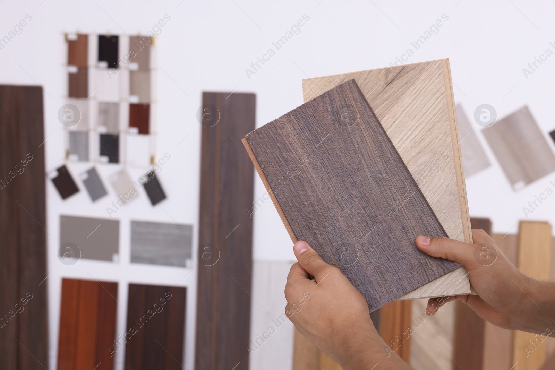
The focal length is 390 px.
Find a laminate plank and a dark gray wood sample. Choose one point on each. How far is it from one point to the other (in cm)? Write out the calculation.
Laminate plank: at (419, 144), depth ≈ 48.5 cm
Dark gray wood sample: at (350, 193), depth ≈ 49.1 cm
Gap across the image ≈ 10.4 cm
Depth gap = 49.1 − 48.5 = 0.6 cm
Straight-line distance = √(gap across the image² + depth gap²) = √(10.4² + 0.6²) = 10.4 cm
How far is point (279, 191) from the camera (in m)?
0.497
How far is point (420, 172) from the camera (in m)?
0.485
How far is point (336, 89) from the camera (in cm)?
49.9
